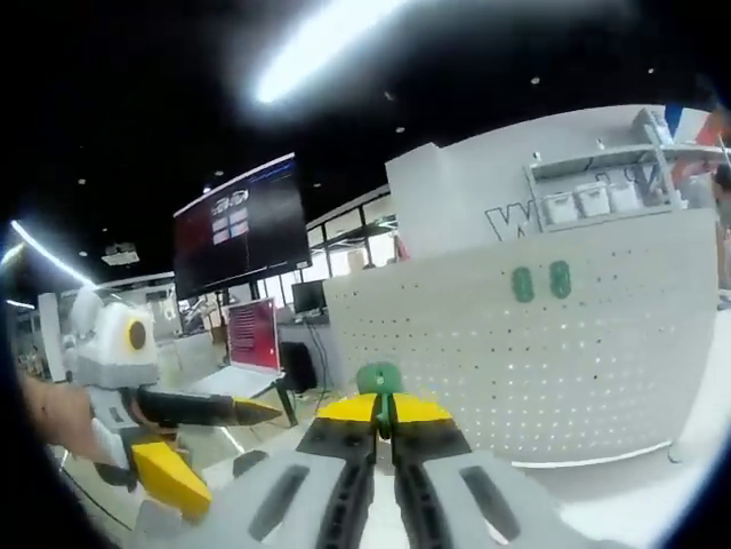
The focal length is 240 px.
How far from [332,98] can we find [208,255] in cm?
196.5

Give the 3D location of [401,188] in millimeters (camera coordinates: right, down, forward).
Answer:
(278, -1202, 2979)

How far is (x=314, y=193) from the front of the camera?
3.78 meters

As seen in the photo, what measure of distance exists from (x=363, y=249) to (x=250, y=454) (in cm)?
416.0

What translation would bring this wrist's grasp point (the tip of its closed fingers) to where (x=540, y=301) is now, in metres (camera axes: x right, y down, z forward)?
(0.188, -0.030, 0.124)

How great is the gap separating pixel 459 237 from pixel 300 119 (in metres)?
2.19

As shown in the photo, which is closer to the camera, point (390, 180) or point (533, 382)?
point (533, 382)

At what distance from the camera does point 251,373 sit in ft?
2.30

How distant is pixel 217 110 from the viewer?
1386 mm

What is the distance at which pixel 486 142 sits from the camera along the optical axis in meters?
2.37

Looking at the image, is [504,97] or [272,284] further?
[272,284]

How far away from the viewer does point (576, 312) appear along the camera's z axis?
22.3cm

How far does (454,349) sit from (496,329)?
0.235ft

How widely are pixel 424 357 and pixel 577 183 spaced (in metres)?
2.68

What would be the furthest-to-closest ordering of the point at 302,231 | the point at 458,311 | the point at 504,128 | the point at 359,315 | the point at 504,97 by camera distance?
the point at 504,128
the point at 504,97
the point at 302,231
the point at 359,315
the point at 458,311

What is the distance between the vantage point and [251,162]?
2409 millimetres

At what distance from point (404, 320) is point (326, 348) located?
7.651ft

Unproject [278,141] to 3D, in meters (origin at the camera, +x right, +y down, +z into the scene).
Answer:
(-1.128, -1.542, 2.180)

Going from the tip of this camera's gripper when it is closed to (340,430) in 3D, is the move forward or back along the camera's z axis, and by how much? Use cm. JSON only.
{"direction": "back", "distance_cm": 5.8}

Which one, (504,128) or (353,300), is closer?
(353,300)

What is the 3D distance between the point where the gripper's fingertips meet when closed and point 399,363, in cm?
28.7

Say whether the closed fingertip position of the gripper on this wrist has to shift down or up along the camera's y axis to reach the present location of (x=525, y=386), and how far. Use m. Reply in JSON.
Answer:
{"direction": "down", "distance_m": 0.091}

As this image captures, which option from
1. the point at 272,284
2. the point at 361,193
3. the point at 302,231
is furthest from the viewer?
the point at 272,284

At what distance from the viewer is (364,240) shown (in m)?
4.41

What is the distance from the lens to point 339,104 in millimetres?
1865

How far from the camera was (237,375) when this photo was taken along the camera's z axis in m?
0.70

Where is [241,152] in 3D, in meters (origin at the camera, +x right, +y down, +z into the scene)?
(-1.575, -1.455, 2.135)
